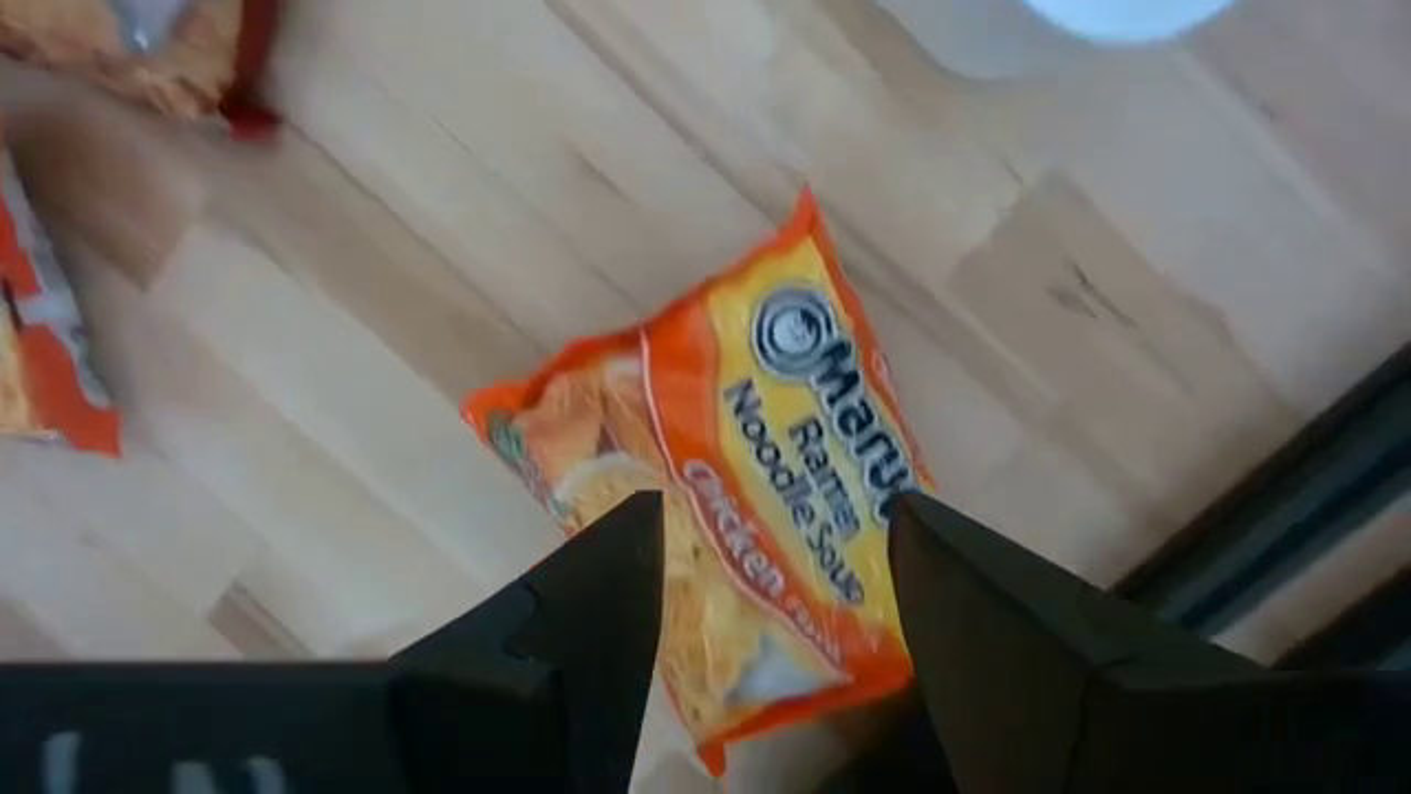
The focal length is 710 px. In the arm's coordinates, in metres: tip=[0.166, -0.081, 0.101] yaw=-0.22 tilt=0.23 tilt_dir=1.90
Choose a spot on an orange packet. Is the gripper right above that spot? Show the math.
Orange packet: pixel (722, 406)
Going straight down, the gripper lands at: (789, 431)
Gap right in the picture ≈ -0.017 m
Gap up in the picture ≈ 0.006 m
Picture right, in the arm's axes = (cos(yaw), sin(yaw)) = (cos(-0.22), sin(-0.22)) = (0.976, -0.218)
Picture up, in the arm's axes = (-sin(yaw), cos(yaw)) = (0.218, 0.976)
Move = gap right * picture right + gap up * picture up = -0.017 * (0.976, -0.218) + 0.006 * (0.218, 0.976) = (-0.015, 0.010) m
Goal = tip + move = (0.166, -0.081) + (-0.015, 0.010) = (0.151, -0.071) m
Distance to move = sqrt((-0.015)^2 + 0.010^2) = 0.018 m
Lined up (within 0.02 m)? 0.018 < 0.02, so yes
